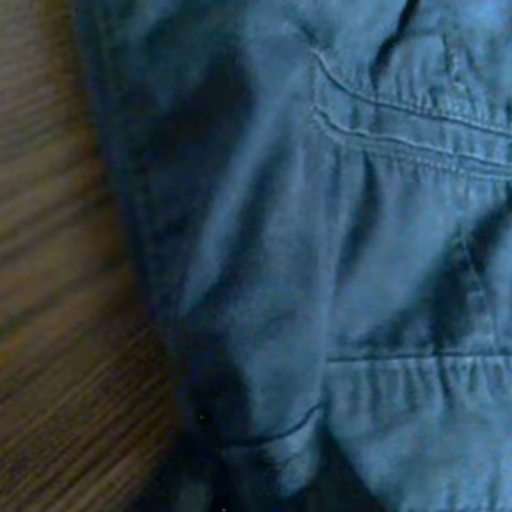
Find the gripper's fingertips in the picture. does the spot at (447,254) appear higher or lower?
higher
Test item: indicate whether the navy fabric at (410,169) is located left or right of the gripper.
right
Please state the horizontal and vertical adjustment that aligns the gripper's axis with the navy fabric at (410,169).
0.046 m to the right, then 0.034 m up
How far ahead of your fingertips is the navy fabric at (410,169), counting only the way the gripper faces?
0.068 m
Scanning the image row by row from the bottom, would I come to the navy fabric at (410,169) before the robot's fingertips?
no
